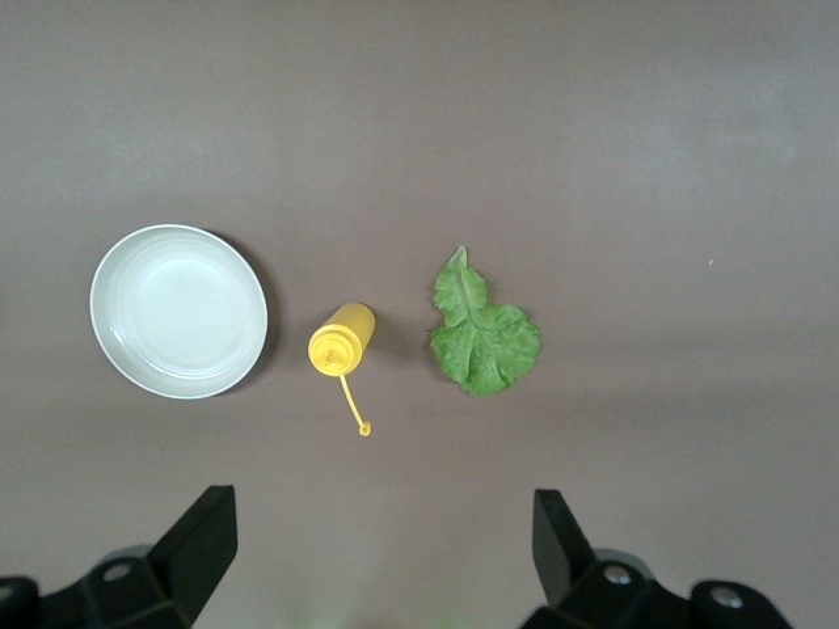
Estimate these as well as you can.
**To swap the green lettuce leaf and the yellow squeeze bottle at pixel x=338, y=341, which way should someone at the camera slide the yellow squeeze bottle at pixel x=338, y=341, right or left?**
Right.

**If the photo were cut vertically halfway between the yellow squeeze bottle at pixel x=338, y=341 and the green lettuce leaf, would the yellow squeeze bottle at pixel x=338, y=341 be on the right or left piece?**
Left.

